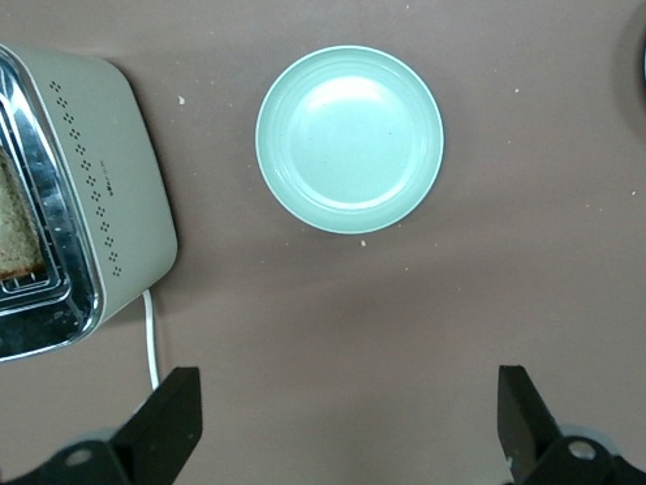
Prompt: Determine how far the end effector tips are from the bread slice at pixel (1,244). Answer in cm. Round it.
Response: Approx. 34cm

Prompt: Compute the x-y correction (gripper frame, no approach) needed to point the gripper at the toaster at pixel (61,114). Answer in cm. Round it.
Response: 24cm to the left; 10cm up

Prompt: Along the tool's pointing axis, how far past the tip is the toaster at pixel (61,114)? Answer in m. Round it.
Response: Approx. 0.24m

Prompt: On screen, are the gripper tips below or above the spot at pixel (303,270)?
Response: Below

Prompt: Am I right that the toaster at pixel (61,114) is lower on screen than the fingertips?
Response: No

